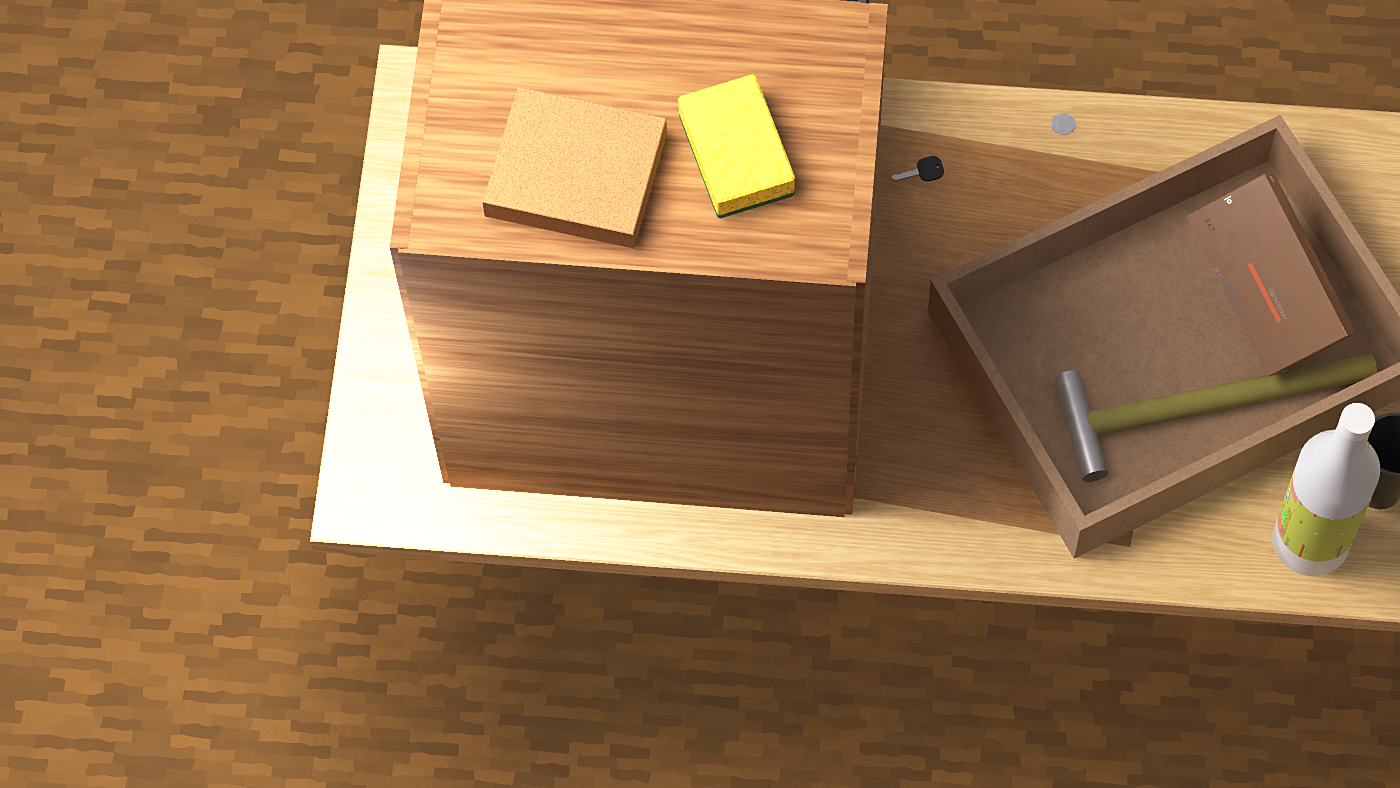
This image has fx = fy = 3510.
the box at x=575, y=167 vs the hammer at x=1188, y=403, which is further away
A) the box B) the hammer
B) the hammer
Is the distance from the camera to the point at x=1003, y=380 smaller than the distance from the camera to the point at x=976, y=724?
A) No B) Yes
B) Yes
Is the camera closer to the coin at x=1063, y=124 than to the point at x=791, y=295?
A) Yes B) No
B) No
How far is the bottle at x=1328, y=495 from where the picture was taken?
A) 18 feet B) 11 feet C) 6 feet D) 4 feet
B) 11 feet
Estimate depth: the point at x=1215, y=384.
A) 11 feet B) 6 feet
A) 11 feet
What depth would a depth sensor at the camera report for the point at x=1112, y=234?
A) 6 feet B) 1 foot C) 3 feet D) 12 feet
D) 12 feet
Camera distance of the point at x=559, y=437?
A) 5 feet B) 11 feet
B) 11 feet
